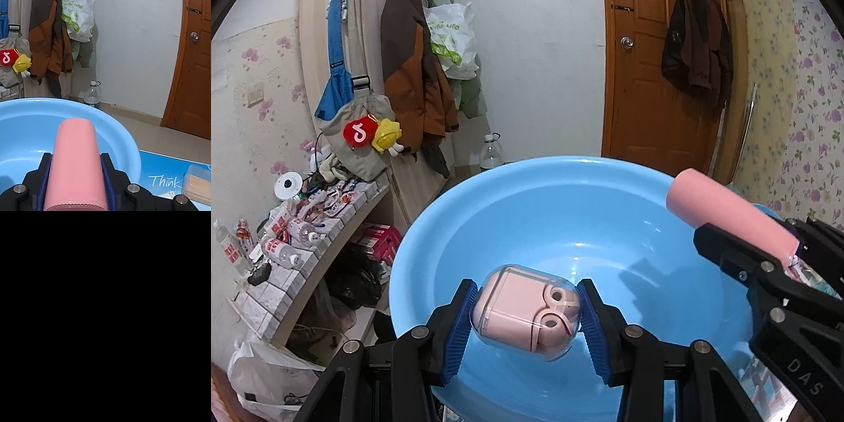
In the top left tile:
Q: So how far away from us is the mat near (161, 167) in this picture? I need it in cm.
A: Approximately 29.4 cm.
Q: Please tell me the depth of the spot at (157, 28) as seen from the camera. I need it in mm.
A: Approximately 1258 mm.
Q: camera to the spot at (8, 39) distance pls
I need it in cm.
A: 76.8 cm, roughly.
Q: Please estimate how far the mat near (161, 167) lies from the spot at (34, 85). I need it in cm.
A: It comes to 104.0 cm.
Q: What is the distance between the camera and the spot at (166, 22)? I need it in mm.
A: It's roughly 1212 mm from the lens.
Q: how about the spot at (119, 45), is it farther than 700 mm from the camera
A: Yes
